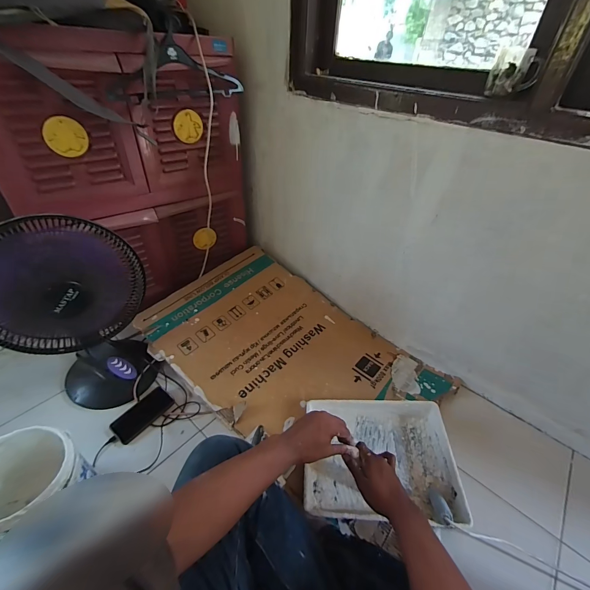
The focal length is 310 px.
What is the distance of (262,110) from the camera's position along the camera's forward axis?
3.540 feet

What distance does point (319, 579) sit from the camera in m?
0.521

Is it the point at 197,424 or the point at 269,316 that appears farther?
the point at 269,316

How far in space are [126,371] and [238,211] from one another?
0.723 metres

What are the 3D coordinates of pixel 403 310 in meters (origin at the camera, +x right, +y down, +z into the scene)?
(0.372, 0.053, 1.044)

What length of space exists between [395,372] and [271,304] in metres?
0.507

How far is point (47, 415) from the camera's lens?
2.941ft

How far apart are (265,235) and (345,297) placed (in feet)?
1.538

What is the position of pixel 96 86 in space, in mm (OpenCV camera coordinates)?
(-501, -526, 771)

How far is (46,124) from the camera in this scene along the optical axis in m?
0.770

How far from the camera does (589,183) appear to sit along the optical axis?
24.57 inches

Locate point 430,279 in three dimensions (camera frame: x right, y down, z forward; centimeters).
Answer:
(40.5, -4.6, 91.0)

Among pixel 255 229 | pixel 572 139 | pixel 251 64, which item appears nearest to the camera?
pixel 572 139

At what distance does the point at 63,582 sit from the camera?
400 millimetres

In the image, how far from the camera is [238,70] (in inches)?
42.05

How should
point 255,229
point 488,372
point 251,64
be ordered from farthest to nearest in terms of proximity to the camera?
1. point 255,229
2. point 251,64
3. point 488,372

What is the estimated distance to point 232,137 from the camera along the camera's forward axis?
1079 mm

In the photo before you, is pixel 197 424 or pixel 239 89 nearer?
pixel 197 424

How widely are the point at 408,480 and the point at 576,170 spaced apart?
2.578ft

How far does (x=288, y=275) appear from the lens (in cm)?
128.1

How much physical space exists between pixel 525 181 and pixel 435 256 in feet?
0.870

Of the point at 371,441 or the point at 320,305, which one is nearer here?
the point at 371,441

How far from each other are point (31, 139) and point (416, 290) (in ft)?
3.716
